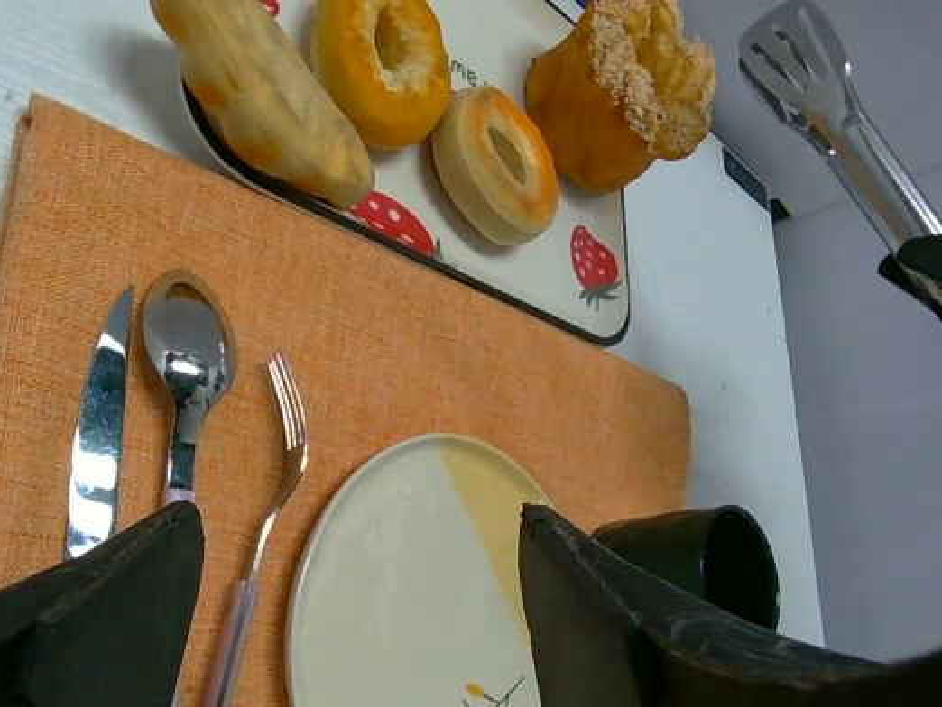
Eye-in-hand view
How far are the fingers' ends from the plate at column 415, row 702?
216 mm.
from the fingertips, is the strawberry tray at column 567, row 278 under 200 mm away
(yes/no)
No.
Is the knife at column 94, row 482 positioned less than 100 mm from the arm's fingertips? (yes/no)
No.
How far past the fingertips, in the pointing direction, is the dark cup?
123 mm.
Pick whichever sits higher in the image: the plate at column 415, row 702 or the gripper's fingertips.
The gripper's fingertips.
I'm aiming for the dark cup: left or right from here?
Right.
